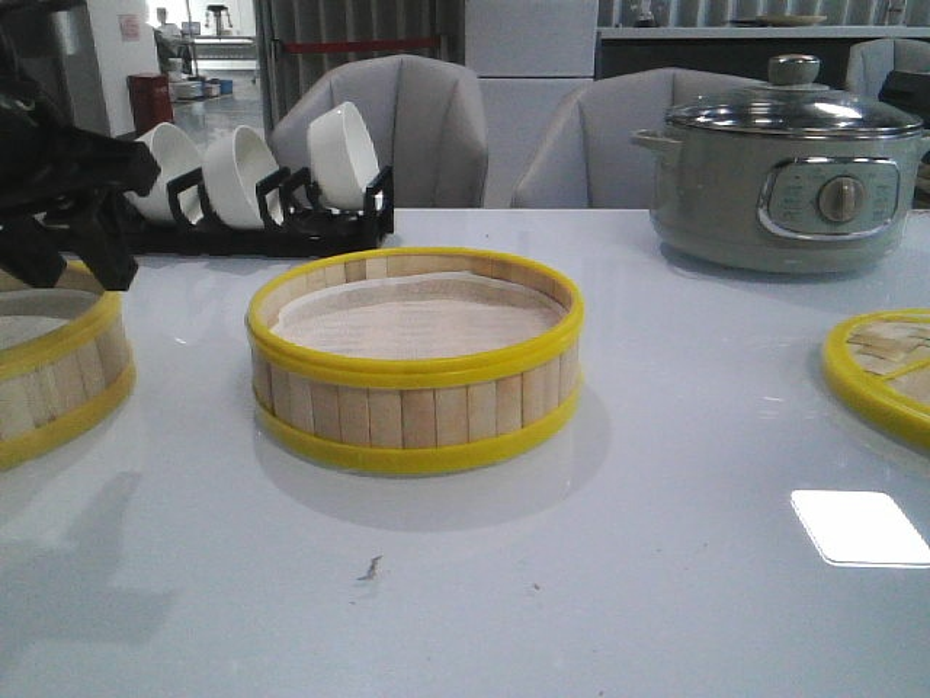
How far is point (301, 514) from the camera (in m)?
0.375
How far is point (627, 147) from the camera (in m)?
1.083
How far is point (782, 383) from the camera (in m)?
0.508
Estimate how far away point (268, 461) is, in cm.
42.1
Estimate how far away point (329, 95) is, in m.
1.572
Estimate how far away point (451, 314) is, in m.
0.545
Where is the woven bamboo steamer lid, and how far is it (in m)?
(869, 391), 0.447 m
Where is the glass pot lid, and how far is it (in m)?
(794, 99), 0.698 m
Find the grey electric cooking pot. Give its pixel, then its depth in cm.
(788, 205), 63.6 cm
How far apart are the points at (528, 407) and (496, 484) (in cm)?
4.8
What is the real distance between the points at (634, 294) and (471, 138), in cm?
86.1
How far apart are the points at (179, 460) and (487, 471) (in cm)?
18.3
